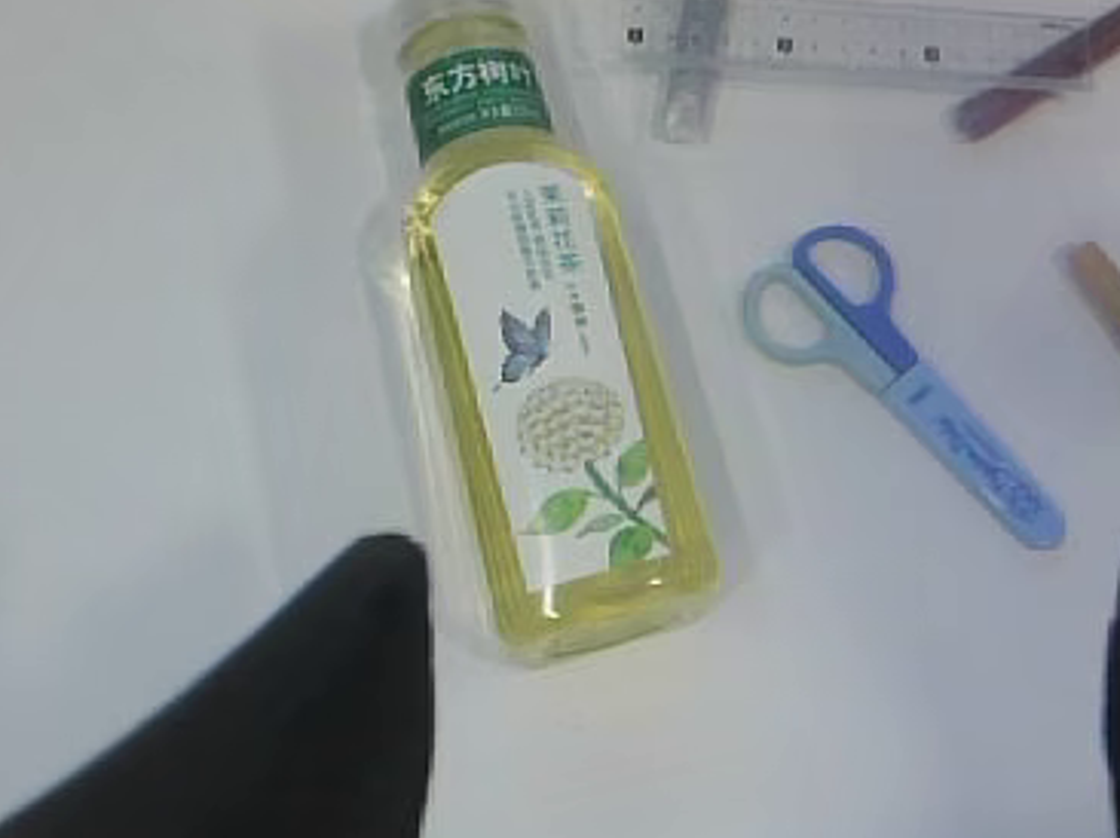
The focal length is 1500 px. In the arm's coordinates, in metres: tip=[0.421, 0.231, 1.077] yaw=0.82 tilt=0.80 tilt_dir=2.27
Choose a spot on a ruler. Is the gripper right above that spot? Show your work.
Ruler: pixel (781, 38)
Where the gripper would land: (603, 834)
Error right in the picture ~ 0.047 m
Error up in the picture ~ 0.252 m
Picture right, in the arm's axes = (cos(yaw), sin(yaw)) = (cos(0.82), sin(0.82)) = (0.682, 0.731)
Picture up, in the arm's axes = (-sin(yaw), cos(yaw)) = (-0.731, 0.682)
Move = error right * picture right + error up * picture up = 0.047 * (0.682, 0.731) + 0.252 * (-0.731, 0.682) = (-0.152, 0.206) m
Goal = tip + move = (0.421, 0.231) + (-0.152, 0.206) = (0.269, 0.437) m
Length of the move = sqrt((-0.152)**2 + 0.206**2) = 0.256 m
Lined up (within 0.02 m)? 0.256 >= 0.02, so no
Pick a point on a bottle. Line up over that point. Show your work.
Bottle: pixel (598, 552)
Where the gripper would land: (603, 834)
Error right in the picture ~ -0.008 m
Error up in the picture ~ 0.063 m
Picture right, in the arm's axes = (cos(yaw), sin(yaw)) = (cos(0.82), sin(0.82)) = (0.682, 0.731)
Picture up, in the arm's axes = (-sin(yaw), cos(yaw)) = (-0.731, 0.682)
Move = error right * picture right + error up * picture up = -0.008 * (0.682, 0.731) + 0.063 * (-0.731, 0.682) = (-0.052, 0.037) m
Goal = tip + move = (0.421, 0.231) + (-0.052, 0.037) = (0.369, 0.268) m
Length of the move = sqrt((-0.052)**2 + 0.037**2) = 0.064 m
Lined up before moving (within 0.02 m)? 0.064 >= 0.02, so no
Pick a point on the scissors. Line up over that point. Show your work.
Scissors: pixel (861, 344)
Where the gripper would land: (603, 834)
Error right in the picture ~ 0.072 m
Error up in the picture ~ 0.141 m
Picture right, in the arm's axes = (cos(yaw), sin(yaw)) = (cos(0.82), sin(0.82)) = (0.682, 0.731)
Picture up, in the arm's axes = (-sin(yaw), cos(yaw)) = (-0.731, 0.682)
Move = error right * picture right + error up * picture up = 0.072 * (0.682, 0.731) + 0.141 * (-0.731, 0.682) = (-0.054, 0.149) m
Goal = tip + move = (0.421, 0.231) + (-0.054, 0.149) = (0.367, 0.380) m
Length of the move = sqrt((-0.054)**2 + 0.149**2) = 0.158 m
Lined up before moving (within 0.02 m)? 0.158 >= 0.02, so no
